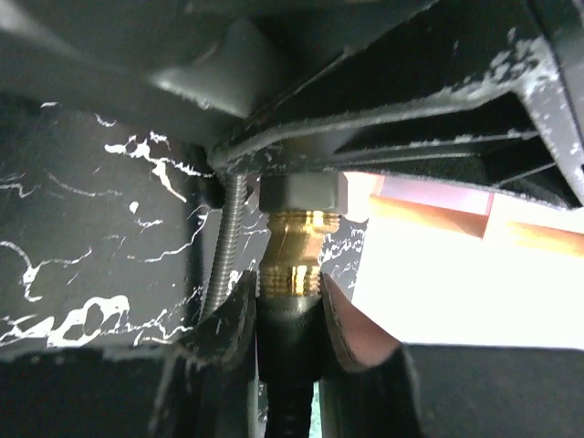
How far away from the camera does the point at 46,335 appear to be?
165 mm

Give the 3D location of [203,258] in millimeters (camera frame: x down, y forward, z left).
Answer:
(26, 256, 66)

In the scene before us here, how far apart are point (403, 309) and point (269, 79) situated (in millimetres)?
598

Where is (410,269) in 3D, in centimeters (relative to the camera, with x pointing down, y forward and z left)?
(8.1, 61.7, -19.8)

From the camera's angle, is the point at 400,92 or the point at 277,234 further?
the point at 277,234

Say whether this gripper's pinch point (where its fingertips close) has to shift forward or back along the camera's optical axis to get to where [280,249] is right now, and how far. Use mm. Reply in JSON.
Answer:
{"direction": "back", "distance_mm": 39}

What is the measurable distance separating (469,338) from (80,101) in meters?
0.634

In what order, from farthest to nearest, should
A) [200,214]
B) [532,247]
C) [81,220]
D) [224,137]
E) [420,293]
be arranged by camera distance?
1. [420,293]
2. [532,247]
3. [200,214]
4. [81,220]
5. [224,137]

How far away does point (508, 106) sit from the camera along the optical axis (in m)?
0.069

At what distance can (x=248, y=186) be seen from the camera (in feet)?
0.941

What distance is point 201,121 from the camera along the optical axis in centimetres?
8.9

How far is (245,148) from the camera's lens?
0.092 m

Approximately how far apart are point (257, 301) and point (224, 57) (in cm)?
6.5

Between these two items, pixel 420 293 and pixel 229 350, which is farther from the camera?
pixel 420 293

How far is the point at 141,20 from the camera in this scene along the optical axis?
0.060 meters

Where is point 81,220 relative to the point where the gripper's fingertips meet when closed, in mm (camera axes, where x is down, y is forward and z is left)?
(-21, 19, 100)

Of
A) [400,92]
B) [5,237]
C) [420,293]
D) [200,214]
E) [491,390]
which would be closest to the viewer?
[491,390]

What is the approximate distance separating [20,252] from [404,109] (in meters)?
0.163

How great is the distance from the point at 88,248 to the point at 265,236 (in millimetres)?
170

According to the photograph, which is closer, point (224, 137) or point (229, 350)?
point (229, 350)

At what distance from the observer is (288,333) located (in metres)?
0.101

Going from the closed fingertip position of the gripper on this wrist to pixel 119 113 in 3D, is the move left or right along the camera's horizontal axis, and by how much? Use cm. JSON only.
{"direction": "left", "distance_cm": 4.0}

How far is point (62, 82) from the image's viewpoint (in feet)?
0.229

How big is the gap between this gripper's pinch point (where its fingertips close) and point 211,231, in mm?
124

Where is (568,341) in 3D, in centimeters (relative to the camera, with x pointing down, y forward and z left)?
(17.5, 52.0, -40.1)

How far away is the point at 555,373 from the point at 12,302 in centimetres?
18.6

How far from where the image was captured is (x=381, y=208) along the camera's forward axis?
498 millimetres
